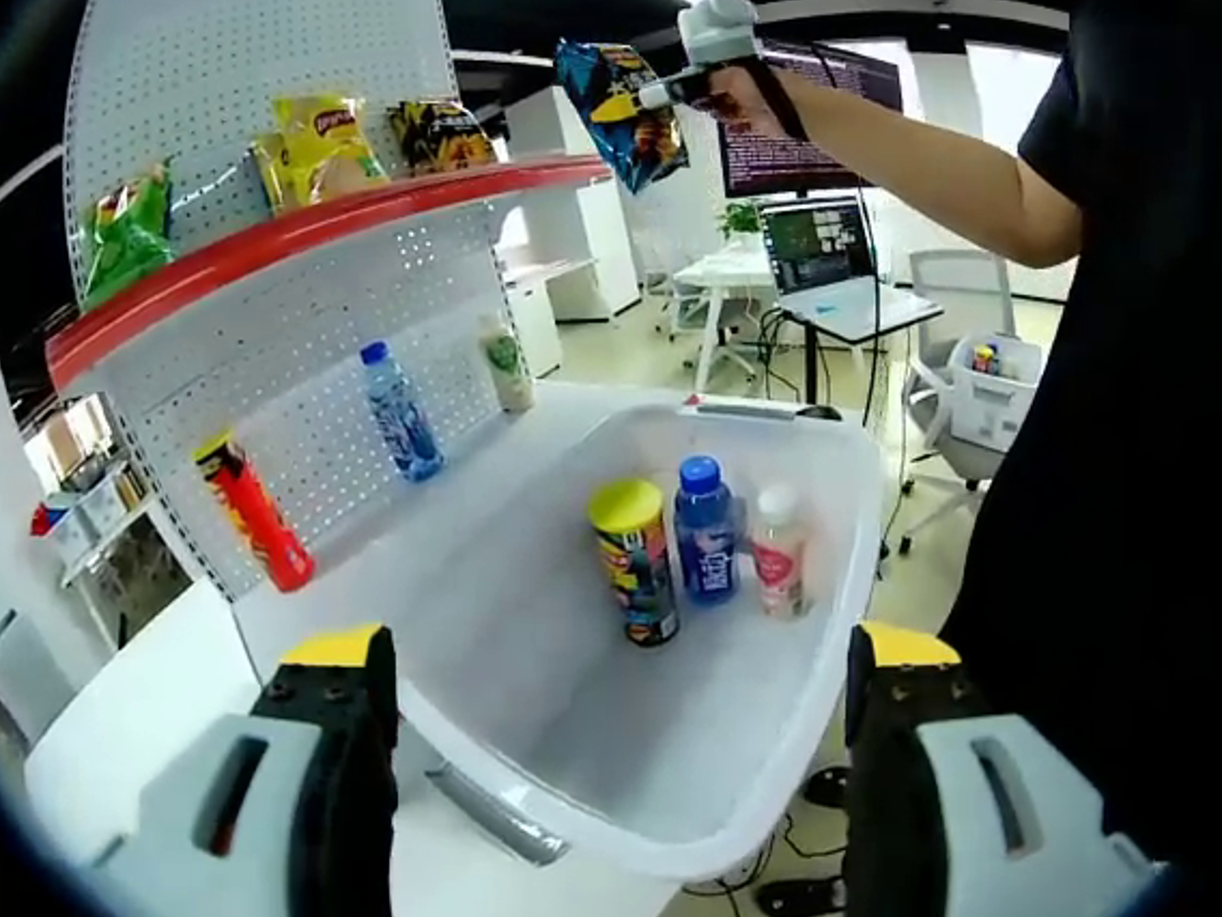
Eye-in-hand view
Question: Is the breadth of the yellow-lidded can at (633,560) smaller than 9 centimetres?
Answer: Yes.

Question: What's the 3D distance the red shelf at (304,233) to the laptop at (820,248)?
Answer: Around 105.2 centimetres.

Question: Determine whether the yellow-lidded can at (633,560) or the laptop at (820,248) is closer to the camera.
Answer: The yellow-lidded can.

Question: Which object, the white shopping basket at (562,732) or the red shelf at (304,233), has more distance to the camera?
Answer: The white shopping basket.

